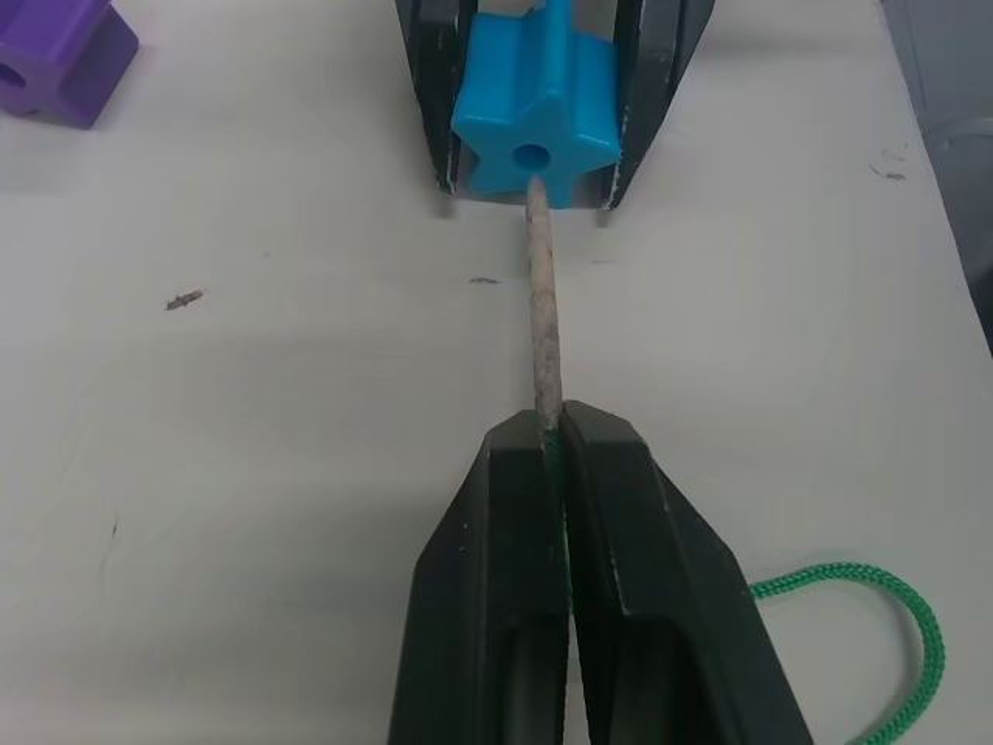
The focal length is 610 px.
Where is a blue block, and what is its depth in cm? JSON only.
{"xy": [536, 107], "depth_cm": 10.7}
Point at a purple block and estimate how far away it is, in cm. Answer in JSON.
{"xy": [67, 50], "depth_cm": 12.3}
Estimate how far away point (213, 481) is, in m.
0.11
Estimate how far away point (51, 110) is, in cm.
13.3
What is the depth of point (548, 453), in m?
0.08
